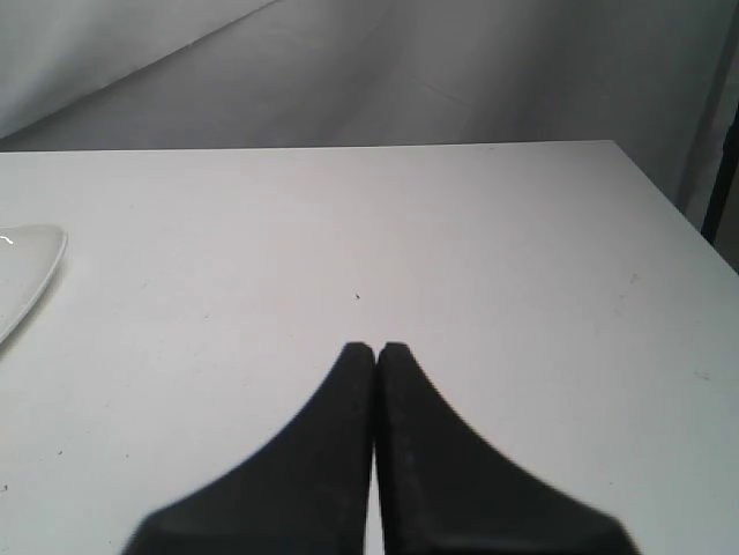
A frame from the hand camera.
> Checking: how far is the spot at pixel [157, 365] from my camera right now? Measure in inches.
~14.9 inches.
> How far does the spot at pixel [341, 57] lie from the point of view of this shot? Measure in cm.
~85.0 centimetres.
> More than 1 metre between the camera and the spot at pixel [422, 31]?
No.
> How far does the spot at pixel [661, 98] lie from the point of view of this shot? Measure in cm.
~84.6 centimetres.
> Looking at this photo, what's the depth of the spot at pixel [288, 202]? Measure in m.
~0.564 metres.
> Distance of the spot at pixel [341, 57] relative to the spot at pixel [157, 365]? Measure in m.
~0.606 metres.
